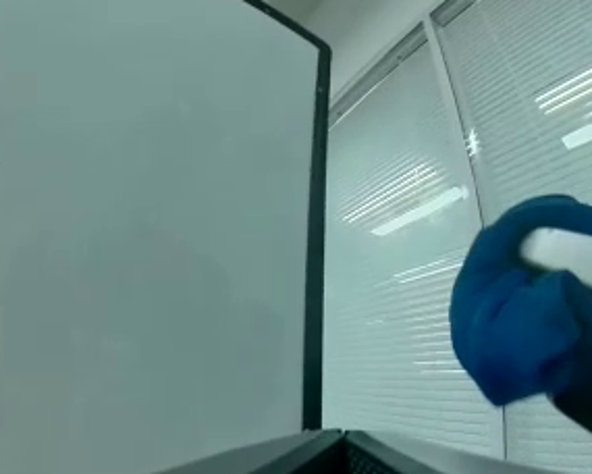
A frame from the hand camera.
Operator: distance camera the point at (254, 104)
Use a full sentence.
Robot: The point at (254, 104) appears at a camera distance of 307 millimeters.
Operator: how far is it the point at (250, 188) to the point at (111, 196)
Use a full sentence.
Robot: A string stretched from the point at (250, 188) to the point at (111, 196) would measure 114 millimeters.
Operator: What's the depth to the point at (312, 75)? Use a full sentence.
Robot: From where the picture was taken, the point at (312, 75) is about 357 millimeters away.
